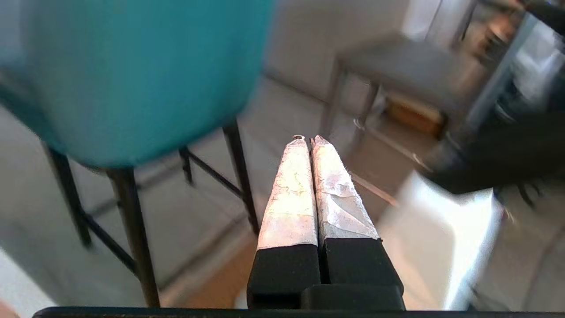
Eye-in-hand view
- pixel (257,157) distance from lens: 1.367 m
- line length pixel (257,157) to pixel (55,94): 1.033 m
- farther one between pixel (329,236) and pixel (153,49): pixel (153,49)
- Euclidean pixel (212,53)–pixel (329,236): 0.389 m
